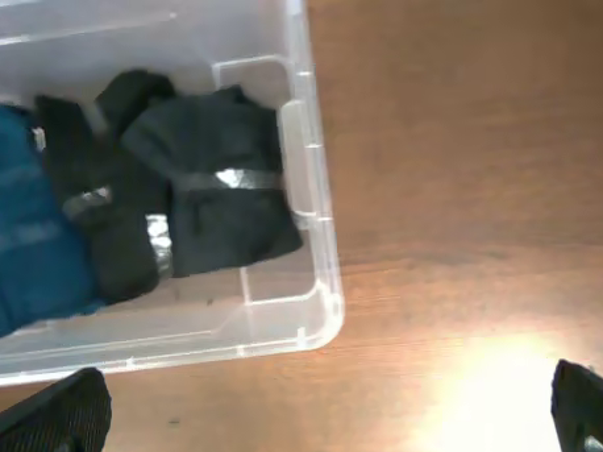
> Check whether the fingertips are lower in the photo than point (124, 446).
no
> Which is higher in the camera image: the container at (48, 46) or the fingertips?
the container at (48, 46)
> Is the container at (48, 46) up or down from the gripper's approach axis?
up
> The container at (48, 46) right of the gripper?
no
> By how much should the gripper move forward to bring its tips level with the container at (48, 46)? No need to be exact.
roughly 33 cm
